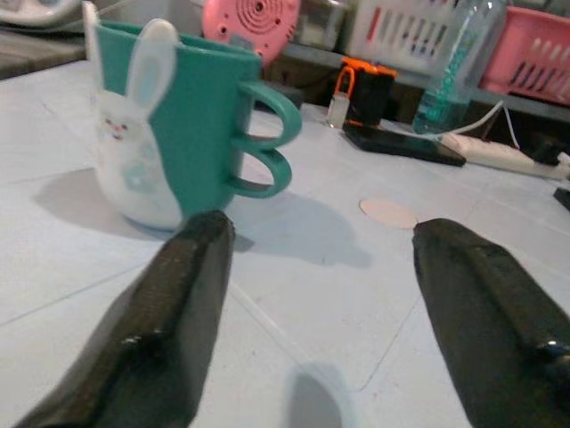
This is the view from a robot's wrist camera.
What is the range offset of point (x=53, y=49) behind point (x=68, y=341), in cm? Reply in plain English.

by 39.5 cm

Work out how far point (x=254, y=292) is from the camera's viewpoint. [cm] Reply in plain English.

16.9 cm.

How far from the camera would you say point (x=111, y=27) is, in cm? Reply in plain English.

About 16.8 cm.

Find how much deeper point (x=154, y=27) is than point (x=199, y=390) in this image. [cm] Reply in plain English.

It's 6.5 cm farther away.

